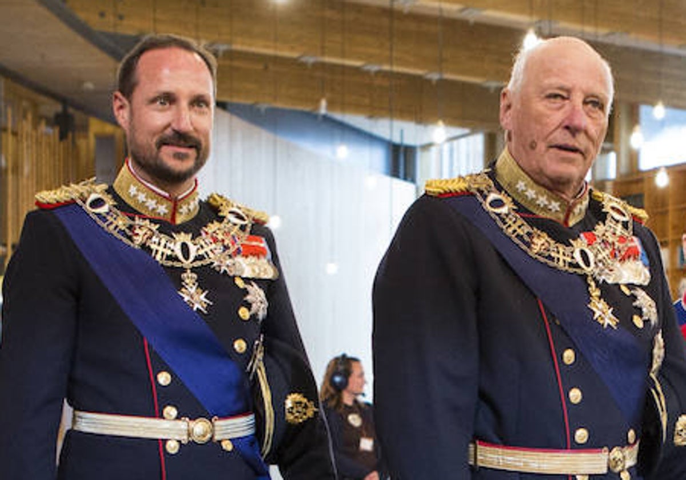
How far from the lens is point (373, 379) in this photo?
2064mm

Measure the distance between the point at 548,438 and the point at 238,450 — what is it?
0.60m

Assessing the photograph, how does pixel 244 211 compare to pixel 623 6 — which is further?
pixel 623 6

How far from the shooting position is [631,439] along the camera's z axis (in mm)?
2078

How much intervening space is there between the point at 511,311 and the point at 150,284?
2.30 feet

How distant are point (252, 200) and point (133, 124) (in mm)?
5819

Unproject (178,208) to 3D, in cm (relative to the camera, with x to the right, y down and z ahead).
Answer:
(-34, -6, 237)

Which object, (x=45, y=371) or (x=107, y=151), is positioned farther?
(x=107, y=151)

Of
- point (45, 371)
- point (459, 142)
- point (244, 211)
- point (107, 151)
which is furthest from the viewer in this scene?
point (107, 151)

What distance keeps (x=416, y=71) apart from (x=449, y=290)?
5883 mm

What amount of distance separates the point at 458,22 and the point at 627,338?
630 centimetres

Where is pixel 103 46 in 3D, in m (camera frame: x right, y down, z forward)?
(-1.70, -1.37, 8.10)

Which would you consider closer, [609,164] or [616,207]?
[616,207]

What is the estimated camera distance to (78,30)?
7.59 meters

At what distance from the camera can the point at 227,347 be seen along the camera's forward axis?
2213 millimetres

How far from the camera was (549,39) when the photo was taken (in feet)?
7.16

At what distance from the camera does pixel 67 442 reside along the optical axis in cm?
217

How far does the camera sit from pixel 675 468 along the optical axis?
2203mm

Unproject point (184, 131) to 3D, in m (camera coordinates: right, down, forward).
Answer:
(-0.31, -0.21, 2.23)

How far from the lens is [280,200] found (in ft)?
26.9

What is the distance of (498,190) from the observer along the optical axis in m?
2.21

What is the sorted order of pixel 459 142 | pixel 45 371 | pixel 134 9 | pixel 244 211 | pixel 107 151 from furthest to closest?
pixel 107 151 → pixel 134 9 → pixel 459 142 → pixel 244 211 → pixel 45 371

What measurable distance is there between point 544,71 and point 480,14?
19.4 feet
